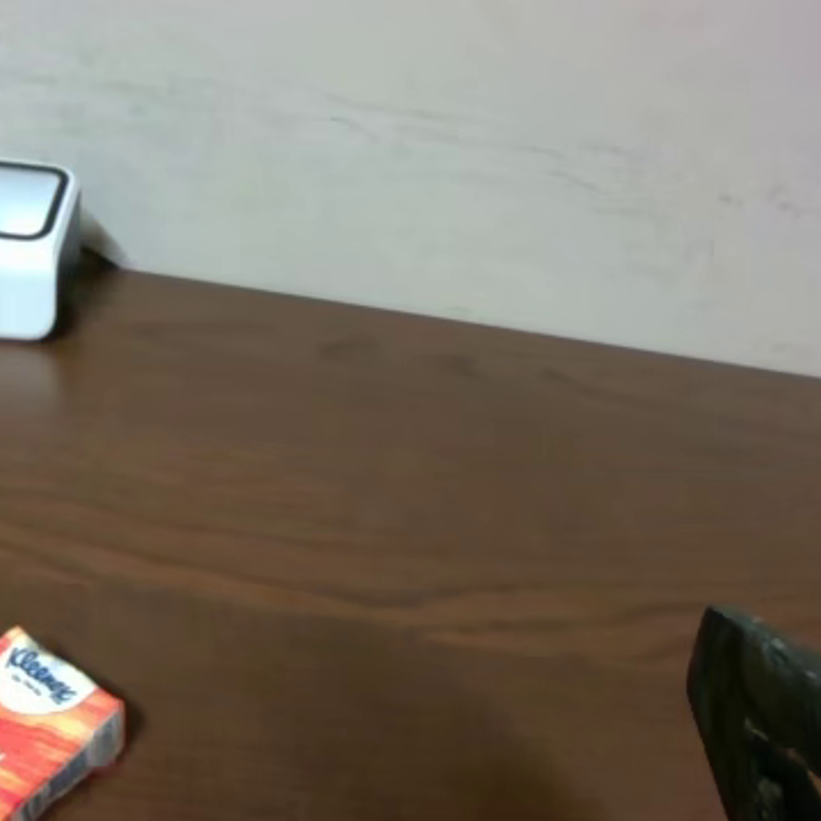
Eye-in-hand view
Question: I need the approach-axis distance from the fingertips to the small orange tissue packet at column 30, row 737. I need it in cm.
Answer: In the gripper's forward direction, the gap from the tips to the small orange tissue packet at column 30, row 737 measures 8.6 cm.

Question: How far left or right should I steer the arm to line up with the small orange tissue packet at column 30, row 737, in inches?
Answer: Lining my fingers up with the small orange tissue packet at column 30, row 737 takes a sideways move of 3.2 in to the left.

